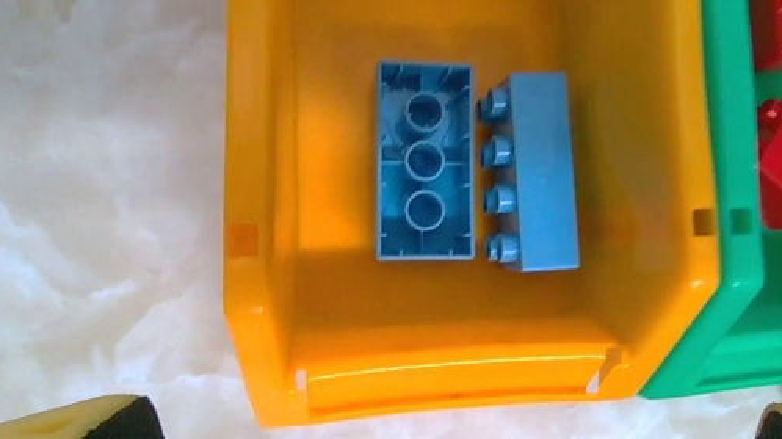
Query: To line the tool tip up with the green bin at column 720, row 60, do you move up or down in the image?
Result: Shift up, then it points at the green bin at column 720, row 60.
Query: Along the gripper's pointing direction, would the green bin at column 720, row 60 lie beyond a 14cm advance? Yes or no?
Result: No
Query: sideways offset the green bin at column 720, row 60 vs gripper
Report lengths in centimetres.
Result: Should be 6.9cm right.
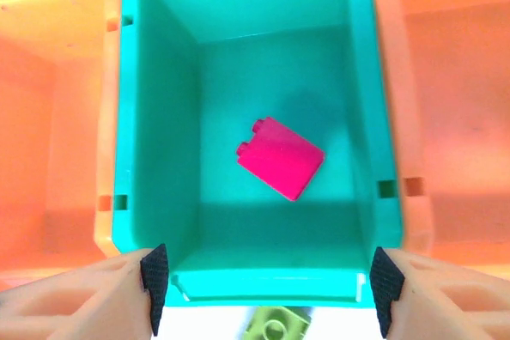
Query: To line the tool tip up with the lime green brick at column 275, row 324, do you move up or down in the image?
Result: Shift down, then it points at the lime green brick at column 275, row 324.
Query: Along the gripper's pointing direction, would the open green rectangular plastic bin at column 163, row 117 lie beyond a 20cm advance? Yes or no?
Result: No
Query: sideways offset the open green rectangular plastic bin vs gripper
Report lengths in centimetres.
Result: Should be 5.6cm left.
